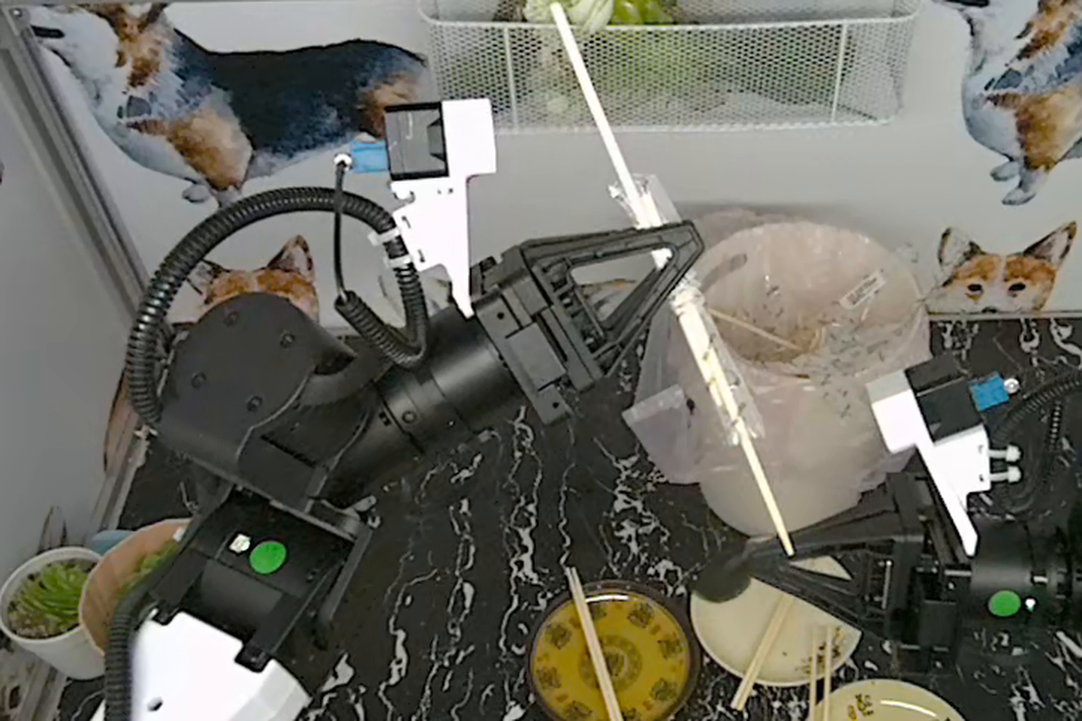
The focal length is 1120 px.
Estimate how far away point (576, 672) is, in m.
0.97
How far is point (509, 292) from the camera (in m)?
0.46
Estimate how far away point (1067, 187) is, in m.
1.16
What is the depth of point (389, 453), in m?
0.50
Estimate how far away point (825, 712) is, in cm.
92.9
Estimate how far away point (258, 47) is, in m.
1.02
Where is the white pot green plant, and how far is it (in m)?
(39, 605), 0.891 m
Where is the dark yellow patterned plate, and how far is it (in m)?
(651, 652), 0.983 m
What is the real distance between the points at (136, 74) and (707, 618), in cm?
72.6
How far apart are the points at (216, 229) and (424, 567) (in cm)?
66.2
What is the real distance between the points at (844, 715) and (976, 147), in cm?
58.1
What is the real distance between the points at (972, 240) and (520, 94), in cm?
55.2
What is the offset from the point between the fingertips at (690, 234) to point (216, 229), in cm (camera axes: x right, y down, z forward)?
-18.2, 1.4, -9.2
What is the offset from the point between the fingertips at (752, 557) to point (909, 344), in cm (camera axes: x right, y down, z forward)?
15.5, -13.2, 30.6
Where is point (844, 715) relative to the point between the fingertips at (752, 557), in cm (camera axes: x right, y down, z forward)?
11.2, 17.5, 35.3
